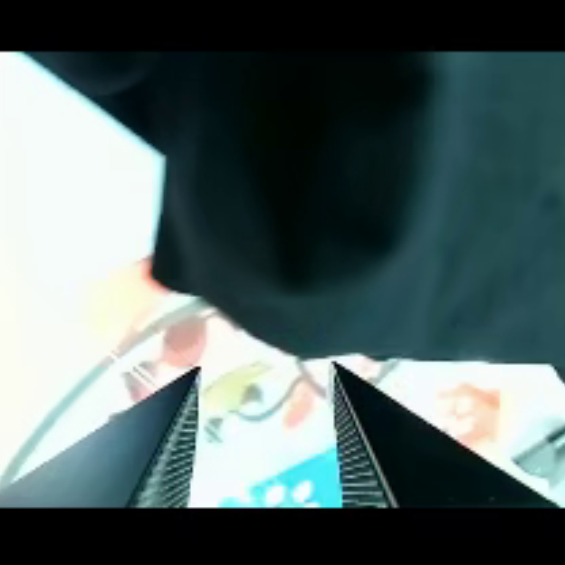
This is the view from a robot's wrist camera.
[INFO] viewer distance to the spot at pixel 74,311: 11.3in
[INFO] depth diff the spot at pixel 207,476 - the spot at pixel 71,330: 2.8in
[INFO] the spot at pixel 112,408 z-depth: 12.3in
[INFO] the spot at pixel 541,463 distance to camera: 23.4in
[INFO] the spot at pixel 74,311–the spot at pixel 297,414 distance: 6.2in
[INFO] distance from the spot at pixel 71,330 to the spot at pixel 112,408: 1.9in
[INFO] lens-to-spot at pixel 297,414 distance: 15.4in
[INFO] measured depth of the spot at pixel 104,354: 11.9in
